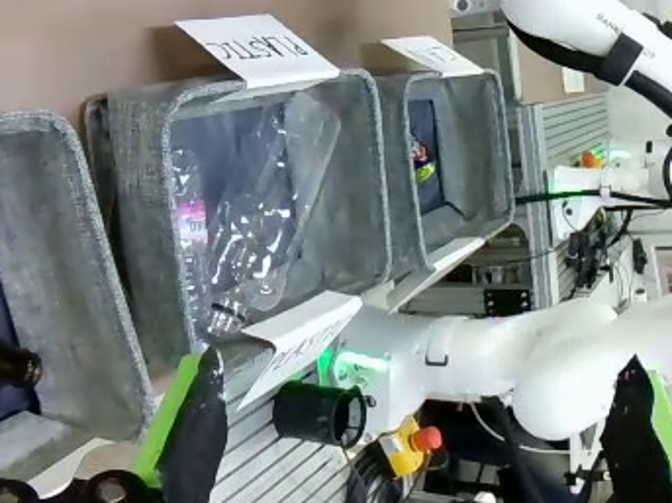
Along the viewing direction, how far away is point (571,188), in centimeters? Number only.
196.6

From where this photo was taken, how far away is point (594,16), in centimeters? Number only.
56.3

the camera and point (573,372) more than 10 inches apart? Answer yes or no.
Yes

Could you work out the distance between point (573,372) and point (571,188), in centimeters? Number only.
121.6

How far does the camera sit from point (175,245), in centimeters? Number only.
48.6

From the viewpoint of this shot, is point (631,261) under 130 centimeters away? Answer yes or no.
No

